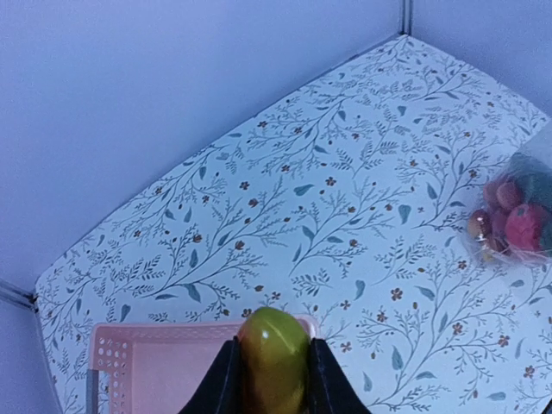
From this vantage point, how far off is the toy fruit at pixel (274, 357)?
Options: 8.0 cm | 12.0 cm | 5.3 cm | 3.5 cm
Answer: 8.0 cm
In this image, is pixel (447, 91) over 93 cm away from the camera?
Options: Yes | No
Answer: No
Which is farther out, pixel (352, 66) or pixel (171, 340)?
Options: pixel (171, 340) | pixel (352, 66)
Answer: pixel (352, 66)
Between pixel (352, 66) and the toy fruit at pixel (274, 357), what's the distance?
Options: 31.4 cm | 66.4 cm
Answer: 66.4 cm
Tell me which of pixel (122, 319) and pixel (131, 370) is more distant from the lens.
Options: pixel (122, 319) | pixel (131, 370)
Answer: pixel (122, 319)
